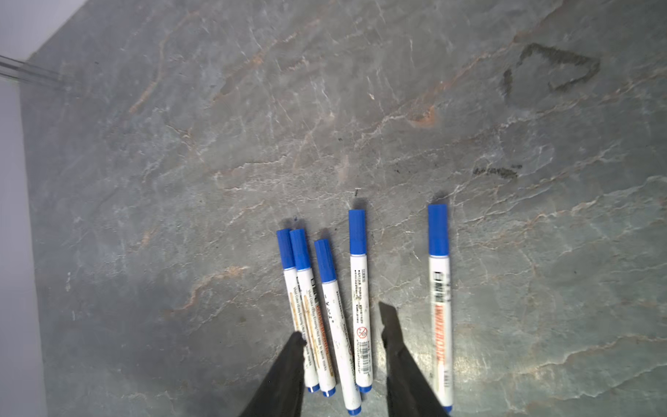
Compute the depth of the surface at (125, 154) in camera coordinates. Answer in inches. Round it. Return JSON. Answer: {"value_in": 14}
Not the pixel distance, the real one: how far is the surface at (125, 154) from the surface at (499, 360)? Answer in inches. Round it. Return JSON. Answer: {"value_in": 19}
Check which of the surface at (251, 296) and the surface at (499, 360) is farther from the camera. Return JSON. Answer: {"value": "surface at (251, 296)"}
